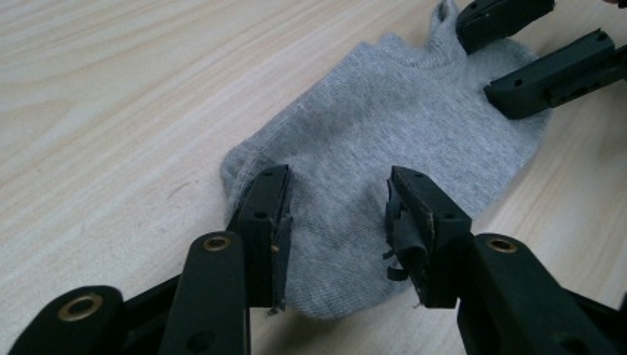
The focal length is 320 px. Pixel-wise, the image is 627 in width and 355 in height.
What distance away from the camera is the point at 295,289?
0.09 metres

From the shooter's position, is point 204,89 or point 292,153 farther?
point 204,89

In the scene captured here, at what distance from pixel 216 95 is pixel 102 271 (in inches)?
3.11

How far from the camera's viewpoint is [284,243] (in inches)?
3.19

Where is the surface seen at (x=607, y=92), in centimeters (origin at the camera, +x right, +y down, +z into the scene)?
(16.1, -4.7, 17.4)

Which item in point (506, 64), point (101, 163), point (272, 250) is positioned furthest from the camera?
point (506, 64)

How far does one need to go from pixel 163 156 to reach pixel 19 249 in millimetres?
51

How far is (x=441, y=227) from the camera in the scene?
0.230ft

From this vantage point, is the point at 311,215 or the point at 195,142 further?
the point at 195,142

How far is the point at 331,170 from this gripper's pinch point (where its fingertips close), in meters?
0.006

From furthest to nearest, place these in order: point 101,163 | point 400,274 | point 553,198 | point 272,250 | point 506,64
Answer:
point 506,64, point 553,198, point 101,163, point 400,274, point 272,250

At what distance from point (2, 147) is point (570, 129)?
0.24 meters

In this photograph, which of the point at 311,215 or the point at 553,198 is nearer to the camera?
the point at 311,215

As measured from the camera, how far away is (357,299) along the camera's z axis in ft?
0.31

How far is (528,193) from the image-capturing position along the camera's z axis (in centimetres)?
13.7

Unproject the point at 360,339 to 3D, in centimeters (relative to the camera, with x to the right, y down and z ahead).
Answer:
(1.5, 5.1, 10.2)

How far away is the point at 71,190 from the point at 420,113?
0.433ft

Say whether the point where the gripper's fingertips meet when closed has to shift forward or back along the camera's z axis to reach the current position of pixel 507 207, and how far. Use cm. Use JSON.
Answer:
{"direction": "forward", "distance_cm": 2.0}

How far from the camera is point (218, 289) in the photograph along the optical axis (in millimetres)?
56

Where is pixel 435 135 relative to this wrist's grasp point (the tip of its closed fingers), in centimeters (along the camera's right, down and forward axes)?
(3.7, -1.8, 1.2)

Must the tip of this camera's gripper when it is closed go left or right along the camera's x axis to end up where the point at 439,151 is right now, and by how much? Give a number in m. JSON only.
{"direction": "right", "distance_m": 0.037}

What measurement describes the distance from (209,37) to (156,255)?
0.341 ft

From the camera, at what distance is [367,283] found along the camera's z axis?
0.09 metres

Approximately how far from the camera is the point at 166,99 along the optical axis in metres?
0.13

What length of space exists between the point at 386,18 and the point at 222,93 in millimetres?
103

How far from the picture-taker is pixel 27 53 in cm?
13.4

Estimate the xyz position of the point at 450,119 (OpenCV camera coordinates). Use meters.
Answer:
(0.055, -0.024, 0.130)
